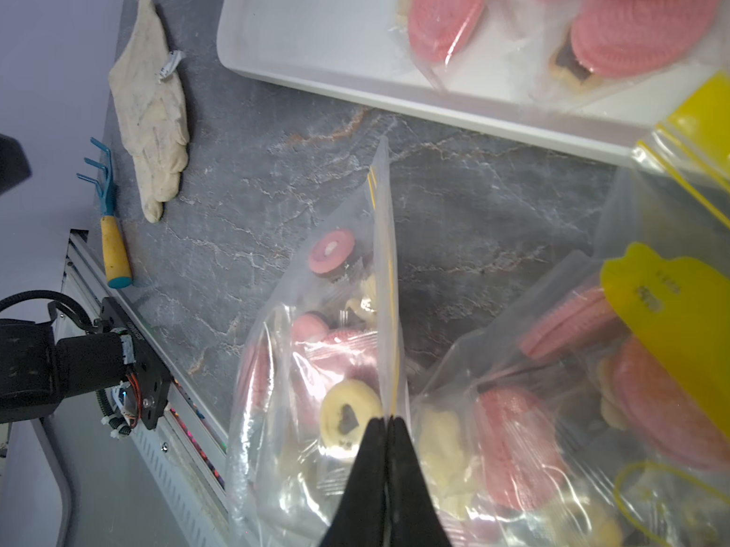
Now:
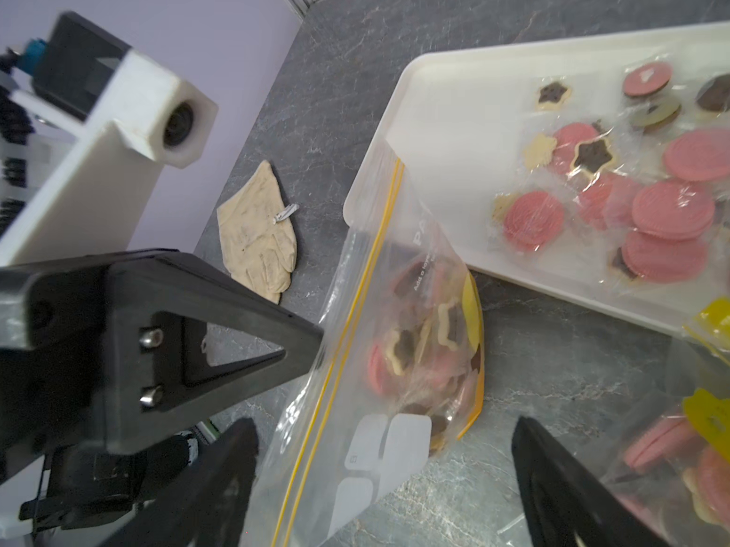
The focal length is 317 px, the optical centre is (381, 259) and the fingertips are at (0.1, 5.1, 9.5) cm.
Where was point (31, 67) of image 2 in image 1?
out of view
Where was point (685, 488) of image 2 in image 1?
[593, 387]
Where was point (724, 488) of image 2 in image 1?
[642, 390]
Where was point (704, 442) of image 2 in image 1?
[624, 327]
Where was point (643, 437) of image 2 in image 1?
[547, 318]
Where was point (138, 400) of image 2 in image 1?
out of view
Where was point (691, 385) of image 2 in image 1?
[627, 239]
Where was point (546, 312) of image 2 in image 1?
[460, 156]
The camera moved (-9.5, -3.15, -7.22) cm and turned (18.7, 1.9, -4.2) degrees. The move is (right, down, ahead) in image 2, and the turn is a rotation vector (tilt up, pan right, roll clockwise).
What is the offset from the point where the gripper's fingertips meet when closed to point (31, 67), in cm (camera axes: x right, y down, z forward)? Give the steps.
Match in image 1: out of view, so can't triangulate
Estimated depth ≈ 11.3 cm
Right of the camera ≈ -12.6 cm
Down from the camera ≈ -6.4 cm
From the fingertips = (right, down, depth) - fingertips = (-12.6, -6.4, 11.3) - (0.1, 5.1, 9.5) = (-12.7, -11.5, 1.8) cm
Between the fingers? no
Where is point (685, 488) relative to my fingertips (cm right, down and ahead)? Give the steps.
Match in image 1: (593, 387)
Lens distortion: small
Without the rotation = (593, 387) rotated by (-18.7, -1.9, 4.2) degrees = (608, 546)
Parallax in x = 608 - 685 = -77 px
Pixels from centre = 608 - 381 = 227 px
Depth = (focal length · move right - pixels from centre · move ahead) / parallax = (317 · (-9.5) - 227 · (-7.22)) / (-77) = (-3011.5 - (-1638.94)) / (-77) = -1372.56 / (-77) = 17.8 cm
Right of the camera ≈ 17.1 cm
Down from the camera ≈ 12.1 cm
From the fingertips = (right, down, depth) - fingertips = (17.1, 12.1, 17.8) - (0.1, 5.1, 9.5) = (17.0, 7.0, 8.3) cm
Between the fingers? no
